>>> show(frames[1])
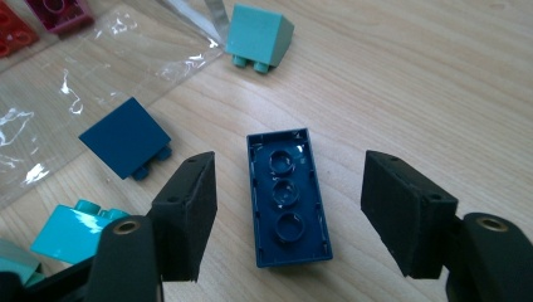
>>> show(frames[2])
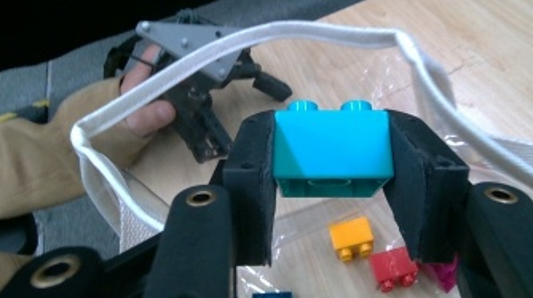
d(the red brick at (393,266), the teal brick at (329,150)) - 19.7 centimeters
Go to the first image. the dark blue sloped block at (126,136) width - 3.1 centimeters
